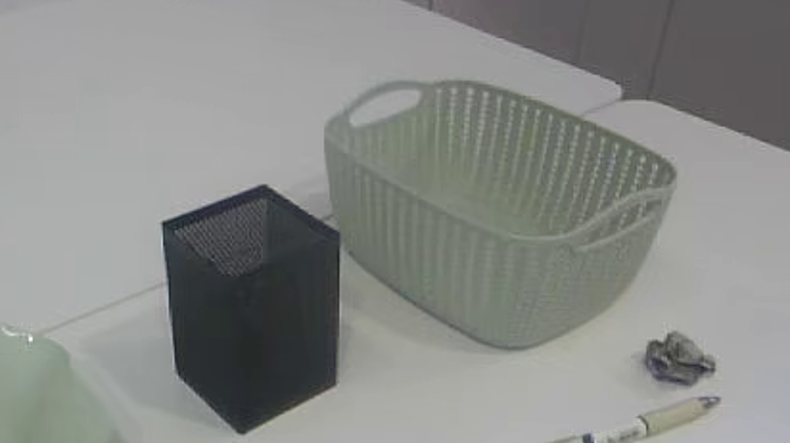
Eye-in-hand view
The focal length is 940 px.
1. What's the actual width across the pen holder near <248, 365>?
Best guess: 9.6 cm.
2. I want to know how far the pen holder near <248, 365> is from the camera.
Roughly 50.6 cm from the viewpoint.
